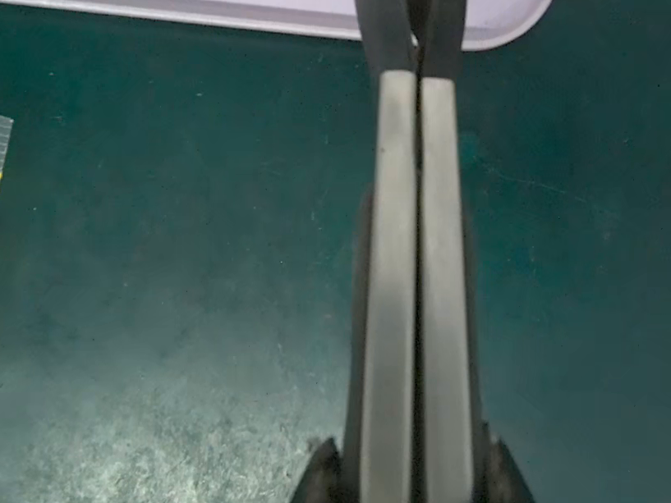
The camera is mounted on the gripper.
What is the distance between the camera and pixel [66, 477]?
A: 115 mm
B: 532 mm
C: 248 mm
-> C
Depth to pixel [512, 182], please.
A: 1451 mm
B: 771 mm
C: 410 mm
D: 218 mm
-> D
Relative to the camera, is pixel [25, 470] nearer than pixel [624, 214]?
A: Yes
B: No
-> B
